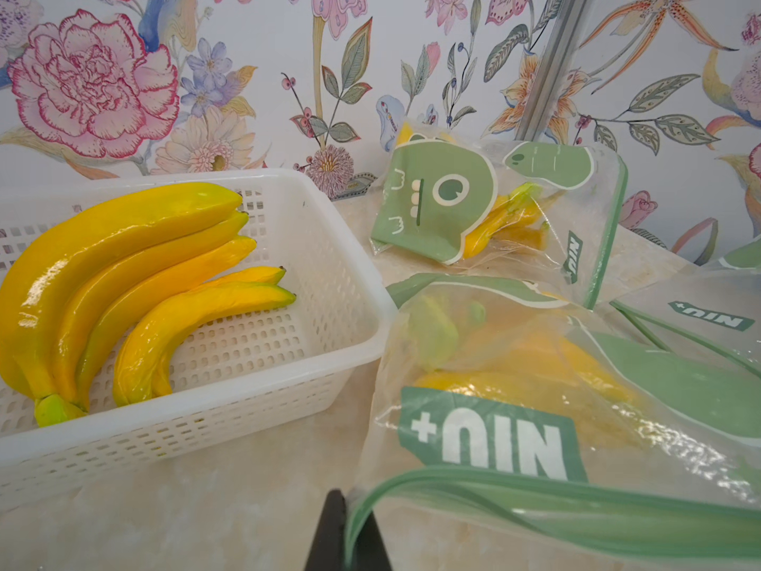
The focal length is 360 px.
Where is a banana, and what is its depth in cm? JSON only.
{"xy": [195, 308], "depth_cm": 29.3}
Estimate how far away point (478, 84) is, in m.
0.636
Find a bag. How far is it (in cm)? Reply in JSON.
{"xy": [481, 202], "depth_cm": 41.3}
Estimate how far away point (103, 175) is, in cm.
42.7
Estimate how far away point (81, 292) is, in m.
0.259
